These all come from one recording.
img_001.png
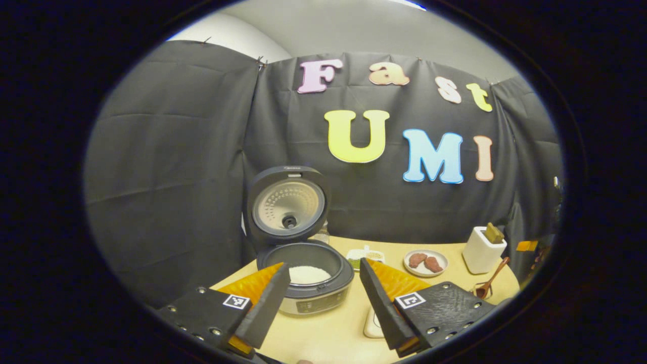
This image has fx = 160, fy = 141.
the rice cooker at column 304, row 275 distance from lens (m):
0.427
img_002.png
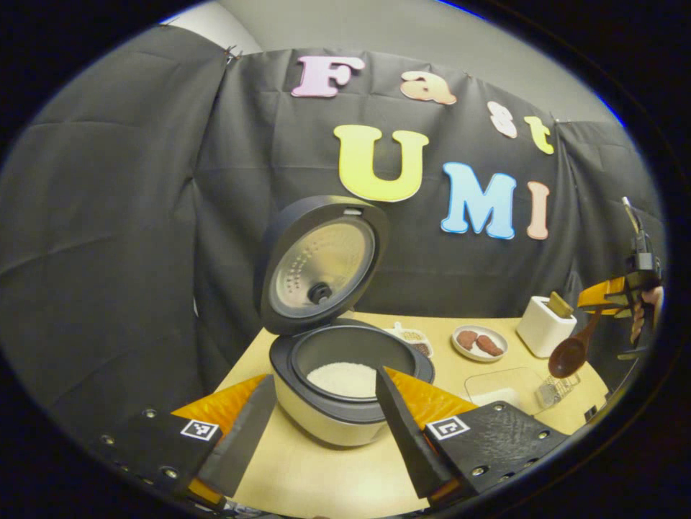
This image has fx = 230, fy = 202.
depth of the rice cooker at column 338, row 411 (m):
0.235
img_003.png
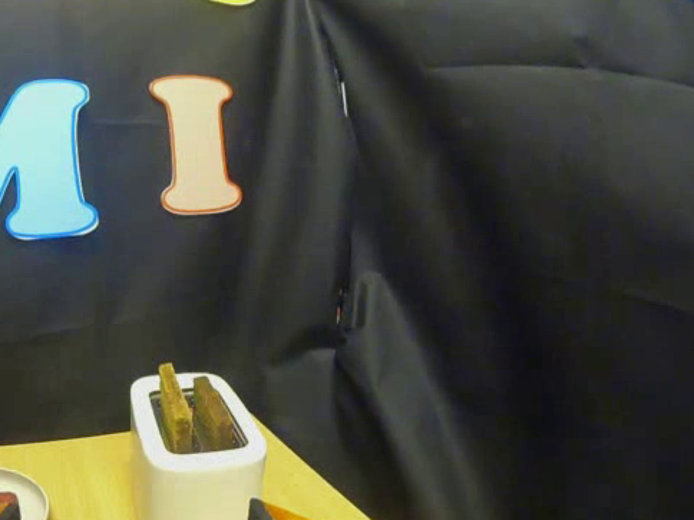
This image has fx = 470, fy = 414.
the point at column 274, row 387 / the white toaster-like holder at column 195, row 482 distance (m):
0.558
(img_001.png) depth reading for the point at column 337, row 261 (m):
0.403
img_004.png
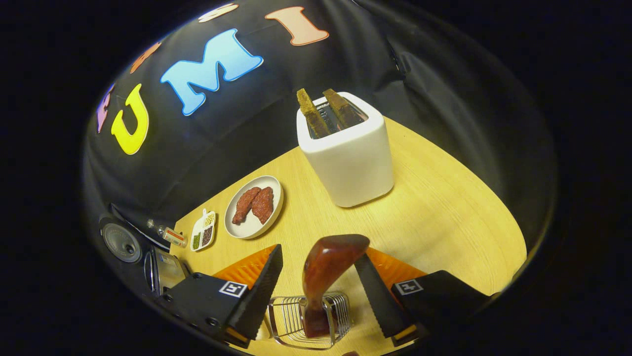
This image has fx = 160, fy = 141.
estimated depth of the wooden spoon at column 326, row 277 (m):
0.077
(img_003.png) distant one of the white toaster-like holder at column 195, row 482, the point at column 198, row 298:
point at column 198, row 298
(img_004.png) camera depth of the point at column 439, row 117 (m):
0.429
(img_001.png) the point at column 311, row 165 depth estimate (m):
0.912
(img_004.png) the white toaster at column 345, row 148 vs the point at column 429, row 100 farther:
point at column 429, row 100
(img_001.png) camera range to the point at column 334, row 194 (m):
0.900
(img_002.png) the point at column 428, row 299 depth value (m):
0.907
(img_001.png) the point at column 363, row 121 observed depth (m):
0.800
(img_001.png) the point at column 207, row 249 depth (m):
0.689
